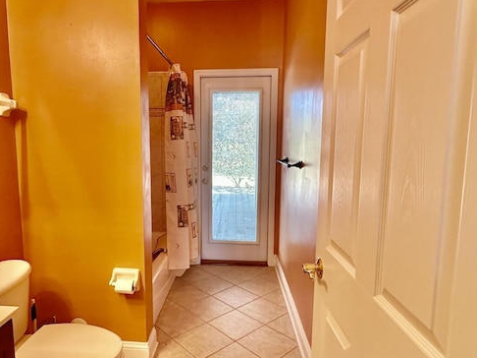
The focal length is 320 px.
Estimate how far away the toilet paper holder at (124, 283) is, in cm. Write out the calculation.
Edge pixels: (109, 281), (140, 281)
True size ~ 18.0 cm
Size in the image = 140 - 109 = 31 px
Depth = focal length * true size / size in the image = 320 * 18.0 / 31 = 185.8 cm
